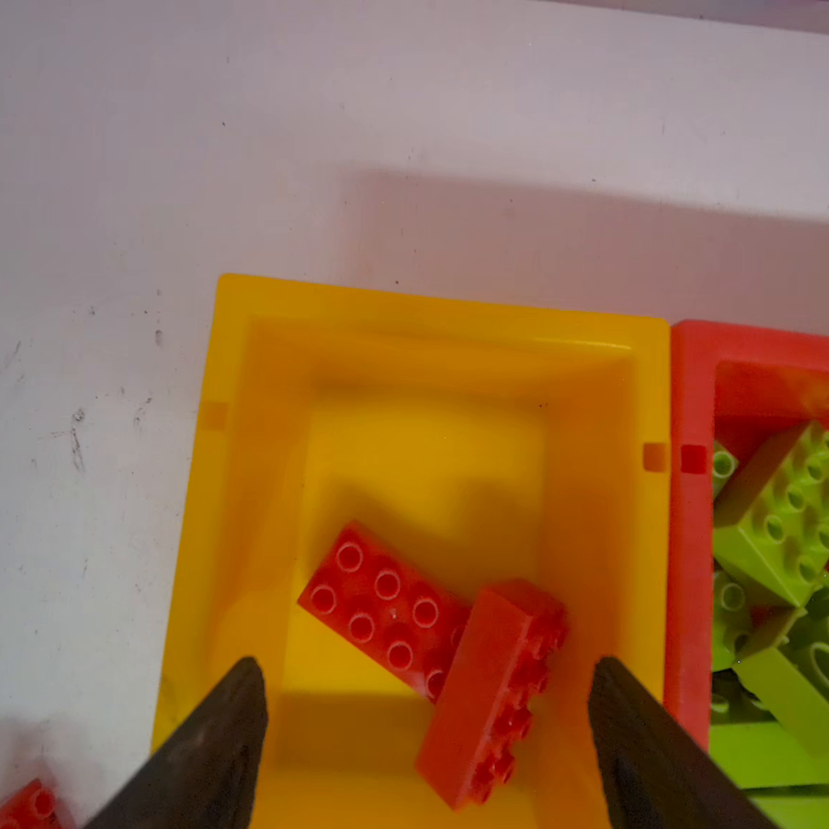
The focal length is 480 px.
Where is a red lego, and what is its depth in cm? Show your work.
Position in the image: (516, 631)
Edge pixels: (448, 679), (527, 710)
Size in pixels = sqrt((527 - 448)^2 + (710 - 679)^2) = 85 px
Real size ≈ 2.7 cm
Depth = focal length * real size / size in pixels = 480 * 2.7 / 85 = 15.2 cm
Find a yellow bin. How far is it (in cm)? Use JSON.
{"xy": [463, 424], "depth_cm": 19.7}
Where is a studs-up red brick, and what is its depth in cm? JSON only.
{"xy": [23, 826], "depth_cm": 16.6}
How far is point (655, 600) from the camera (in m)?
0.119
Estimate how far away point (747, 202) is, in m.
0.217
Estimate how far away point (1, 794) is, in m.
0.180
